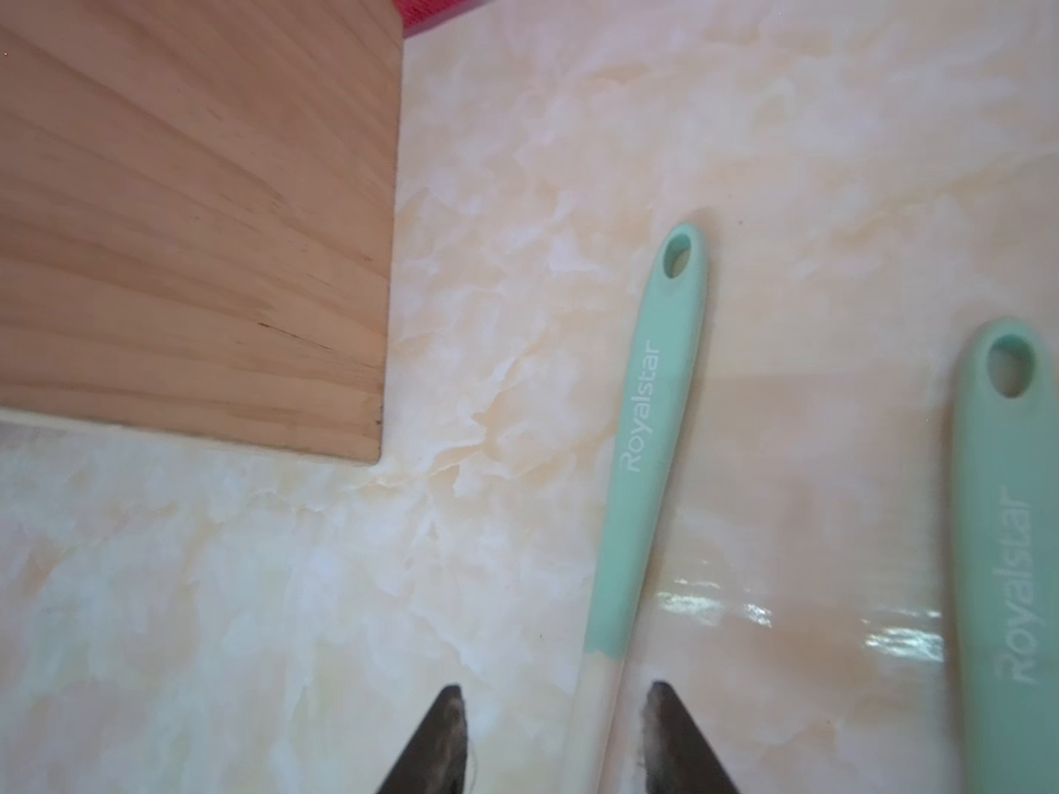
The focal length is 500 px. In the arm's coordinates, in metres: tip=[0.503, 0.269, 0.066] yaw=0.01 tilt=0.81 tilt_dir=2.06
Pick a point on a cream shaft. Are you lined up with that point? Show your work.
Cream shaft: at (585, 758)
Spot straight below the gripper: (624, 667)
Error right in the picture: about -0.012 m
Error up in the picture: about -0.024 m
Picture right, in the arm's axes = (cos(yaw), sin(yaw)) = (cos(0.01), sin(0.01)) = (1.000, 0.010)
Picture up, in the arm's axes = (-sin(yaw), cos(yaw)) = (-0.010, 1.000)
Move = error right * picture right + error up * picture up = -0.012 * (1.000, 0.010) + (-0.024) * (-0.010, 1.000) = (-0.012, -0.024) m
Target = tip + move = (0.503, 0.269) + (-0.012, -0.024) = (0.491, 0.245) m
Distance to move = sqrt((-0.012)^2 + (-0.024)^2) = 0.027 m
Lined up (within 0.02 m)? 0.027 >= 0.02, so no
